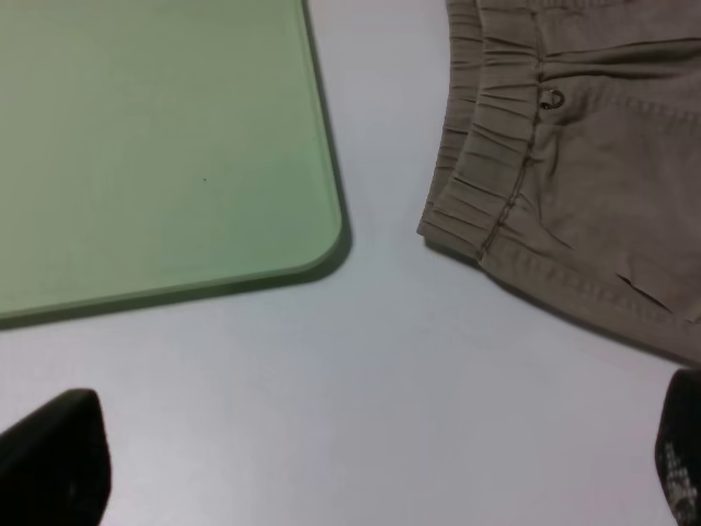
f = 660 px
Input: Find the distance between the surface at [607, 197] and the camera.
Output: 39.6 centimeters.
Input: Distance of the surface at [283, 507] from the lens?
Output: 33.5 centimeters.
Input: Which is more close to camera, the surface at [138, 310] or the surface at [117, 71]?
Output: The surface at [138, 310].
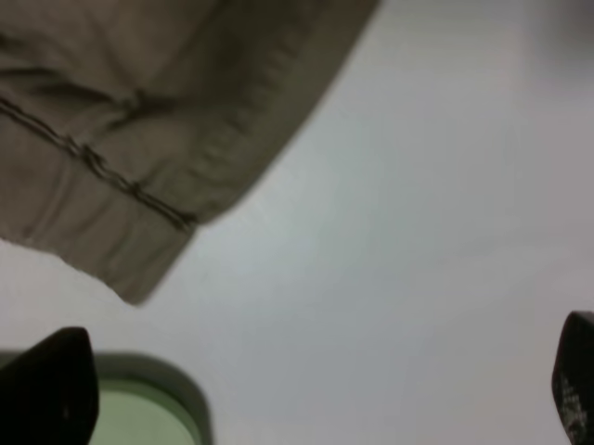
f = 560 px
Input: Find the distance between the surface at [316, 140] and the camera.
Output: 19.8 centimeters.
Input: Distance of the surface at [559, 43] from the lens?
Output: 17.9 centimeters.
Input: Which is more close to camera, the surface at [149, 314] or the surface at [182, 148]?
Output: The surface at [182, 148].
